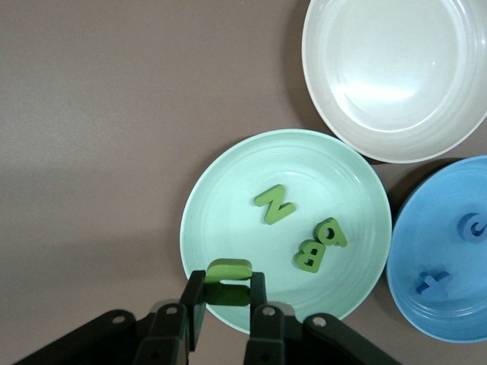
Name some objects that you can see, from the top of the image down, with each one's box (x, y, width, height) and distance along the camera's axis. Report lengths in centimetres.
- white plate: [302, 0, 185, 163]; 28.2 cm
- mint green plate: [180, 129, 212, 204]; 28.1 cm
- blue plate: [387, 156, 100, 186]; 31.5 cm

